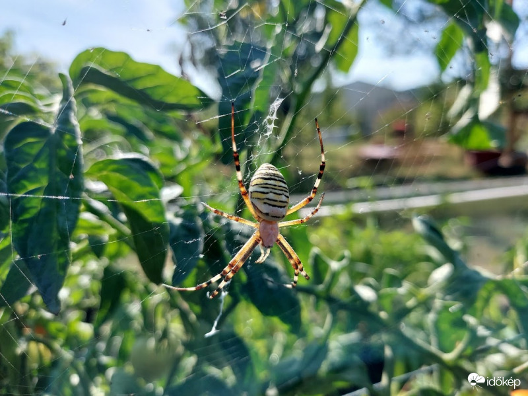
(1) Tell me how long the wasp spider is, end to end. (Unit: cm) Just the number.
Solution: 4.1
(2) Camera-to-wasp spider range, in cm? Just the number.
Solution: 11.5
